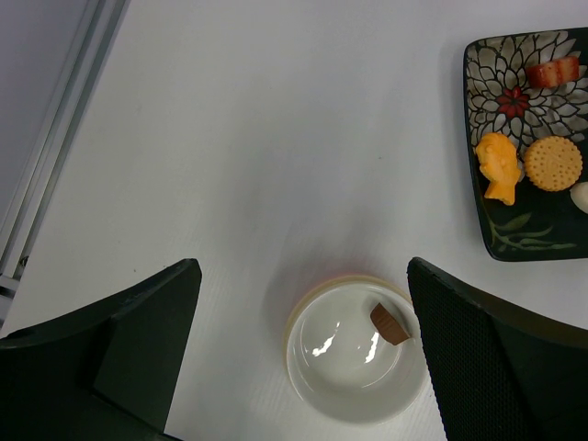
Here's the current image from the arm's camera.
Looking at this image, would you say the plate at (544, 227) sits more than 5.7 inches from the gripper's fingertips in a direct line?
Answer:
yes
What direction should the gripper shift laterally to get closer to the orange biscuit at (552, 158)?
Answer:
right
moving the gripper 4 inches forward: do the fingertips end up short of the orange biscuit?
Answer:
yes
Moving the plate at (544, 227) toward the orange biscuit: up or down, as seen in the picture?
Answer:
up
